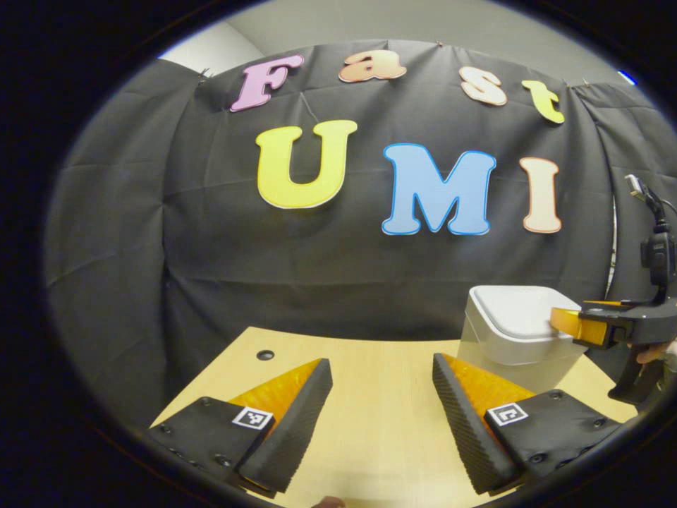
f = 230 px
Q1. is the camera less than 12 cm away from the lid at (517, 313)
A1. Nope

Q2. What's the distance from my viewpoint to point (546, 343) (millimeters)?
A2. About 186 mm.

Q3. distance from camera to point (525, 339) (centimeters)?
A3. It's about 20.4 cm away.

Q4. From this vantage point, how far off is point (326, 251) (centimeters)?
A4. I'd say 73.7 cm.

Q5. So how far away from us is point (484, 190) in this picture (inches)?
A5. Around 24.9 in.

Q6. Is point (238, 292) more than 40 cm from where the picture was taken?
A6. Yep

